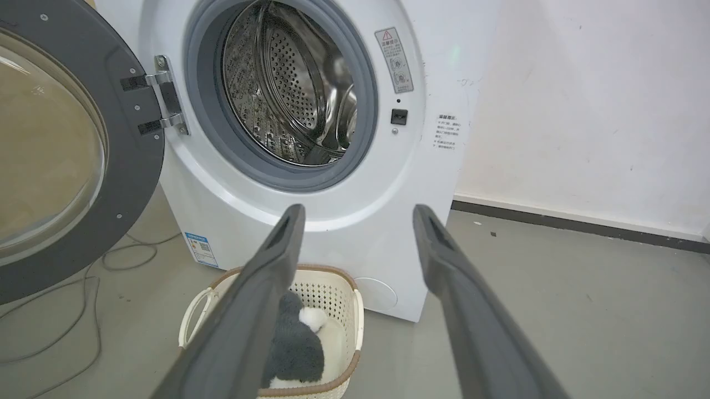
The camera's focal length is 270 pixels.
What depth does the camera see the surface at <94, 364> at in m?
About 0.545 metres.
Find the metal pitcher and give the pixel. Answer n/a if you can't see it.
n/a
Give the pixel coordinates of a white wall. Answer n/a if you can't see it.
<582, 111>
